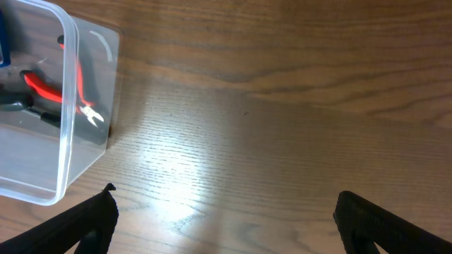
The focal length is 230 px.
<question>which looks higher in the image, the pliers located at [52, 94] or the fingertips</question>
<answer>the pliers located at [52, 94]</answer>
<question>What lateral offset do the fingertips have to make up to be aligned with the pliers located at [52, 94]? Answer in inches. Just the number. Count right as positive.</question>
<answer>-8</answer>
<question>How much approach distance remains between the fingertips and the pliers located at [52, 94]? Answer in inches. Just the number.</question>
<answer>8</answer>
